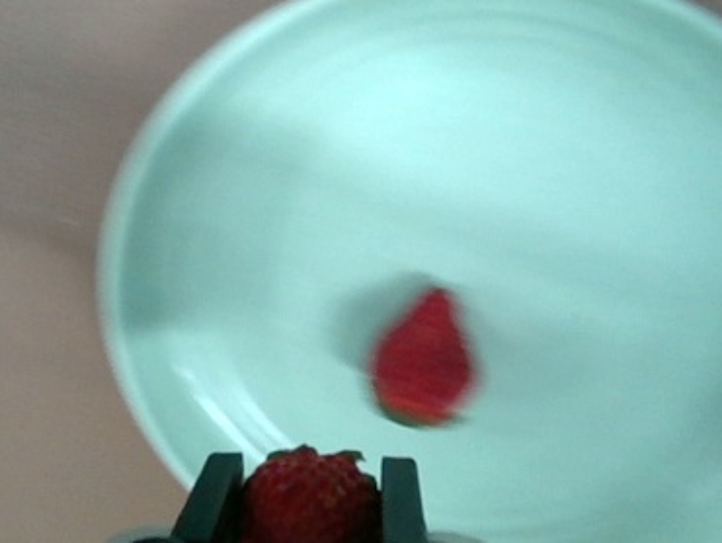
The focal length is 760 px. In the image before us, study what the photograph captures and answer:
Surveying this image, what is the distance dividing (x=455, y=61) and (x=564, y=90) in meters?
0.028

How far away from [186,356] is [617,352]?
128 mm

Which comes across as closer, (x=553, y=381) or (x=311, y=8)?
(x=311, y=8)

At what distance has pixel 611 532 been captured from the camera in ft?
0.783

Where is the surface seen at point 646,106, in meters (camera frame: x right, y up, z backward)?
(0.070, 0.041, -0.185)

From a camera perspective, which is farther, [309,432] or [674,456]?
[309,432]

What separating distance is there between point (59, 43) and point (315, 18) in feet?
0.256

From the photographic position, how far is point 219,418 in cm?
24.1

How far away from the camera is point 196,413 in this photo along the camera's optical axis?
0.236 metres

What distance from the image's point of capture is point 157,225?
0.674 feet

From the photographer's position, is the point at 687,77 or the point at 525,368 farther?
the point at 525,368

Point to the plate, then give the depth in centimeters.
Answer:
(642, 192), 19.7 centimeters

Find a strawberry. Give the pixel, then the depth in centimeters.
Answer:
[307,532], 14.1 centimeters

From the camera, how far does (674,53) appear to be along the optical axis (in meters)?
0.171

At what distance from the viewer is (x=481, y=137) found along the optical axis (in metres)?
0.197

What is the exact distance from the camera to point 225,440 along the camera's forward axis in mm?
243

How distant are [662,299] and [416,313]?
0.225 ft

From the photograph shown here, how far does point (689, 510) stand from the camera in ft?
0.743

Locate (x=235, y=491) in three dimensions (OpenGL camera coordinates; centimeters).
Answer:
(-2.5, -4.4, -15.3)
